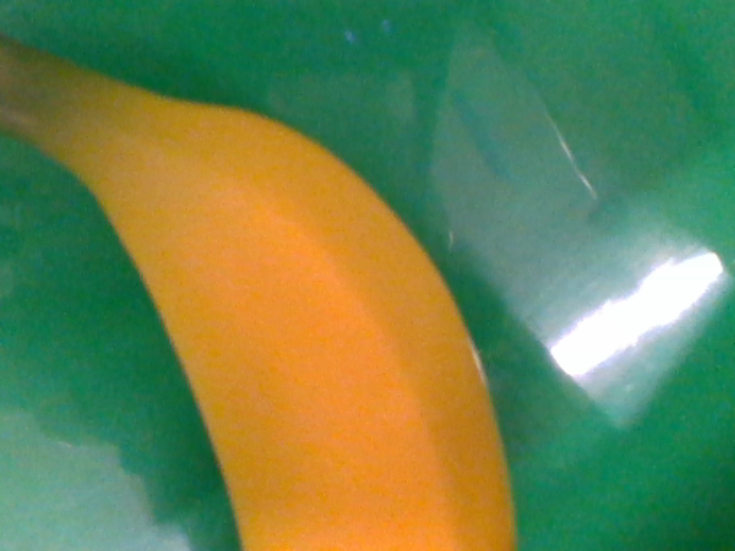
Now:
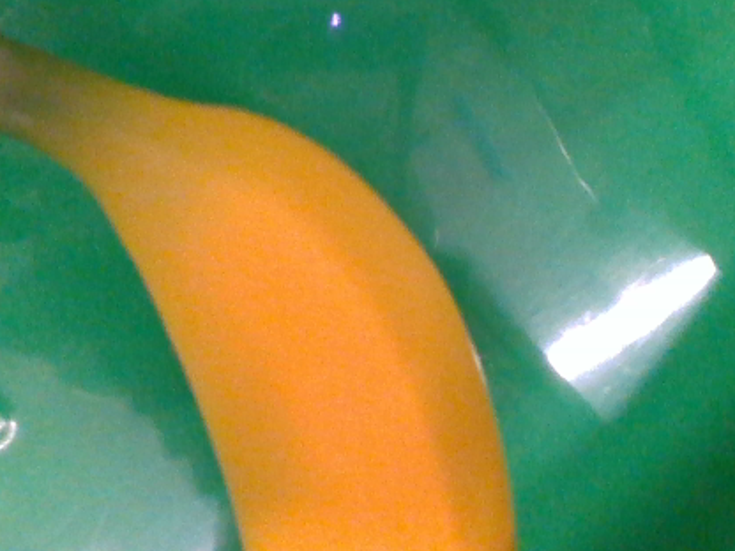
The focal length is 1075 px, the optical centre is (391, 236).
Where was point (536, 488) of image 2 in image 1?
[547, 498]
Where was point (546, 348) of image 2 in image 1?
[552, 346]
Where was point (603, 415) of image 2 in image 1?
[615, 417]
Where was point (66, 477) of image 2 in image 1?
[22, 487]
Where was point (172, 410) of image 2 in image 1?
[141, 412]
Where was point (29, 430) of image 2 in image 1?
out of view
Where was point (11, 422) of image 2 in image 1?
out of view
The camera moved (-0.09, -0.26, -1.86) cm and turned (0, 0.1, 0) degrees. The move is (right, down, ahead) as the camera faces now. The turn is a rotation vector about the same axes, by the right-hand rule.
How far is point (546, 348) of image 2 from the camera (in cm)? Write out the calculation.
Match in image 1: (552, 346)
Lens distortion: small
With the camera's turn undone = (552, 346) rotated by (0, -0.1, 0) degrees = (550, 346)
Parallax in x = 550 − 546 = 4 px, too small to triangulate
Depth by eye ≈ 18.8 cm
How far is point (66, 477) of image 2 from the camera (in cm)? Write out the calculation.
Match in image 1: (22, 487)
Lens distortion: small
With the camera's turn undone = (22, 487) rotated by (0, -0.1, 0) degrees = (20, 487)
Parallax in x = 20 − 66 = -46 px
Pixels from centre = 20 − 391 = -371 px
Depth = (focal length × move right − pixels from centre × move ahead) / parallax = (1075 × (-0.09) − (-371) × (-1.86)) / (-46) = (-96.75 − 690.06) / (-46) = -786.81 / (-46) = 17.1 cm
